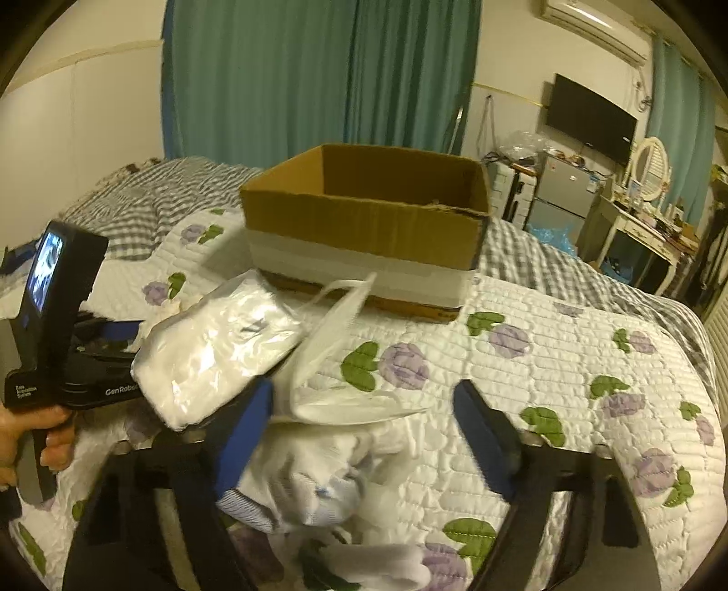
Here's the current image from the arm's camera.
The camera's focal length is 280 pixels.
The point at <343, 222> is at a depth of 8.2 in.
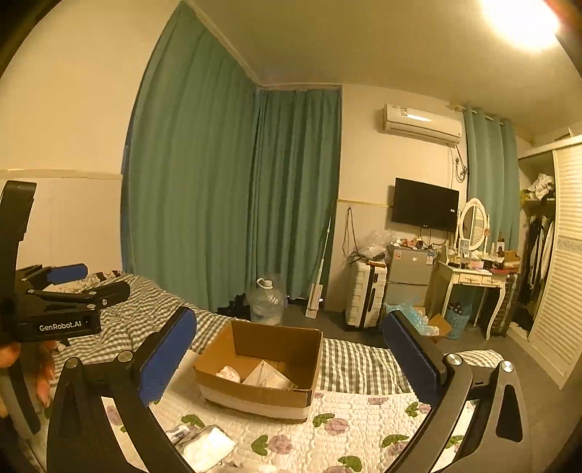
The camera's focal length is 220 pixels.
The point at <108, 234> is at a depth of 30.3 in.
